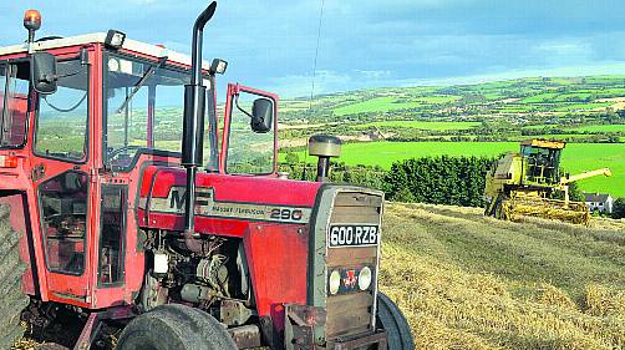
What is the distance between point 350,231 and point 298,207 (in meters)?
0.38

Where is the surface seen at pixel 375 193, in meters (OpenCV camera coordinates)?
(0.40, 0.12, 4.19)

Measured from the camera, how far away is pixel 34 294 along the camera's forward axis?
4.63m

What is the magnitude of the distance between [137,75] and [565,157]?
47913 millimetres

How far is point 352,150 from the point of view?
50634 mm

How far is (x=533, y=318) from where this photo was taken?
7.63 m

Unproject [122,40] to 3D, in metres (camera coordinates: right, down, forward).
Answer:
(-1.21, -0.86, 4.23)

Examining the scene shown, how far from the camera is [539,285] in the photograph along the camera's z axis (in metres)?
9.97

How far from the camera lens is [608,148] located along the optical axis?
51622mm

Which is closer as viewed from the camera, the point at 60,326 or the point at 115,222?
the point at 115,222

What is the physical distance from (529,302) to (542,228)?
10128 mm

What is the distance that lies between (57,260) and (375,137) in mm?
52517

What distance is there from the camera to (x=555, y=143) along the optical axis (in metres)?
23.4

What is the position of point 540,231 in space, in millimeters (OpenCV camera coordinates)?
(6048, 1488, 17489)

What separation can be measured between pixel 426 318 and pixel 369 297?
3.03 metres

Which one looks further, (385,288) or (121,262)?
(385,288)

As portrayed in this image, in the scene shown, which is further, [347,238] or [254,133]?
[254,133]

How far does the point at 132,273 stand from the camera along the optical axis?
440cm

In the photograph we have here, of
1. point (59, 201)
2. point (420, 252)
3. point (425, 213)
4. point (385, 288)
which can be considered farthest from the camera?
point (425, 213)

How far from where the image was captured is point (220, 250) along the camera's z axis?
424 cm

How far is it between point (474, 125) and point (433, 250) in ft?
186

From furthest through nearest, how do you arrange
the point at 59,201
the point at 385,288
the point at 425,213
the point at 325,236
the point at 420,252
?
the point at 425,213 → the point at 420,252 → the point at 385,288 → the point at 59,201 → the point at 325,236

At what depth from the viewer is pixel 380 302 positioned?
15.3 ft
